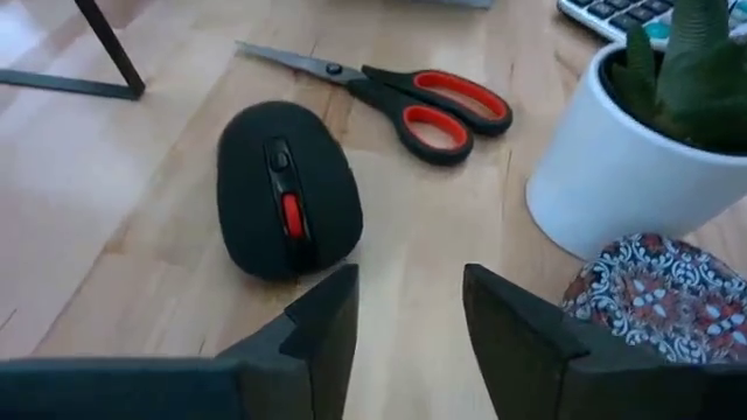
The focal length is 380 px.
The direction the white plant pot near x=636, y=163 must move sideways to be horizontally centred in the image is left.
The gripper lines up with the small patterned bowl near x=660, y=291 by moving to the right.
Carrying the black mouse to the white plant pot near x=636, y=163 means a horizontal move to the right in the frame.
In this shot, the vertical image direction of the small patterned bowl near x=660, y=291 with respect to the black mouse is down.
